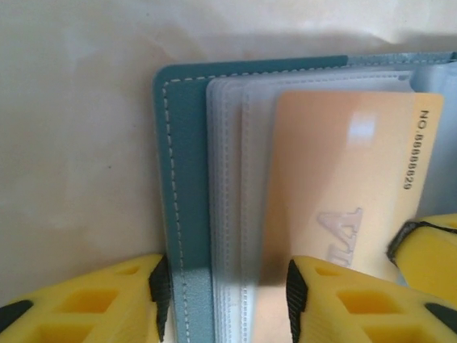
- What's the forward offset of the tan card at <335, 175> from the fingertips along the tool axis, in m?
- 0.007 m
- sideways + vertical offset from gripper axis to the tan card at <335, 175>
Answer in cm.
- Right by 3.0 cm / up by 2.8 cm
